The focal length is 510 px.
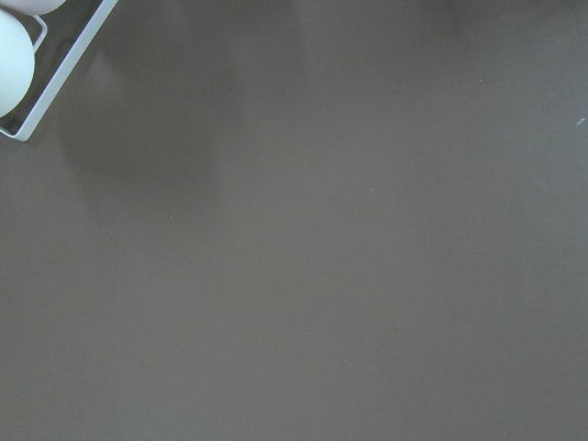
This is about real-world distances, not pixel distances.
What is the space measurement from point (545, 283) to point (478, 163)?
103mm

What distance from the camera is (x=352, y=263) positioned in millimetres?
385

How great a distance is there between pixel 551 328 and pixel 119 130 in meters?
0.36

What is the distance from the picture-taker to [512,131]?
1.259 feet

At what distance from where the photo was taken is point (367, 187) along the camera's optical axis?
1.270 ft

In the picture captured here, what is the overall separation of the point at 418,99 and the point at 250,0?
15.0 cm

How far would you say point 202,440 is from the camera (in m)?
0.38

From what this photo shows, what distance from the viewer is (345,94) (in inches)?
15.42

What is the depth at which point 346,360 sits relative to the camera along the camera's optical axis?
381mm

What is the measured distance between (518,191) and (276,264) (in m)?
0.19

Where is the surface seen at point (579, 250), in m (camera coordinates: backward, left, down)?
(-0.377, -0.215, 0.022)

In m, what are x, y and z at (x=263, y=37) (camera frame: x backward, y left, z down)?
(-0.397, 0.023, -0.140)

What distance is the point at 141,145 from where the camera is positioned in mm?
397

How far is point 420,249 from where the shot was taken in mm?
383

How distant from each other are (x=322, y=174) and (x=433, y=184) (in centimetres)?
8.4

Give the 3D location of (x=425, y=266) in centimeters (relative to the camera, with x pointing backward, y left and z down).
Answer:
(-38.2, -10.0, 3.5)

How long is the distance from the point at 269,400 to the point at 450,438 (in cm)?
13.8

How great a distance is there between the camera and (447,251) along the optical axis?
0.38 metres
